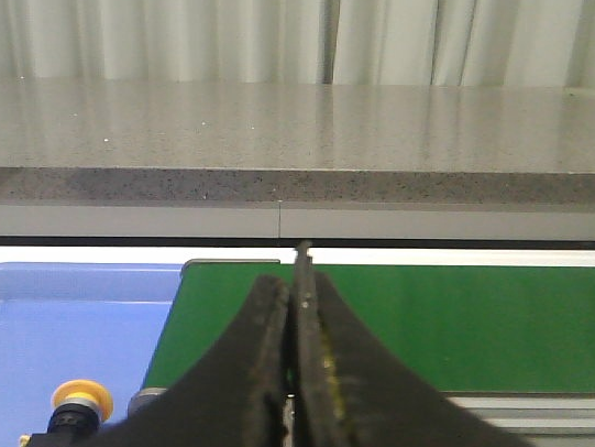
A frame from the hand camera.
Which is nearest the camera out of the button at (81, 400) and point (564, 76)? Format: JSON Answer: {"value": "button at (81, 400)"}
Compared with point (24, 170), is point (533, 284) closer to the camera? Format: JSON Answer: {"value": true}
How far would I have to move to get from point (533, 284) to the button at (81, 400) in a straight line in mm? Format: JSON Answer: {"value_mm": 333}
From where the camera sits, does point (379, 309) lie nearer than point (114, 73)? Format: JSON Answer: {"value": true}
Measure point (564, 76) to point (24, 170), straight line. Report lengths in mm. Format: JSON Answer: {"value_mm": 1067}
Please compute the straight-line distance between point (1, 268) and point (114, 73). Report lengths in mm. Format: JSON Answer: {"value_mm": 722}
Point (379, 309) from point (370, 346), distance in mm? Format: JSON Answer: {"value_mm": 310}
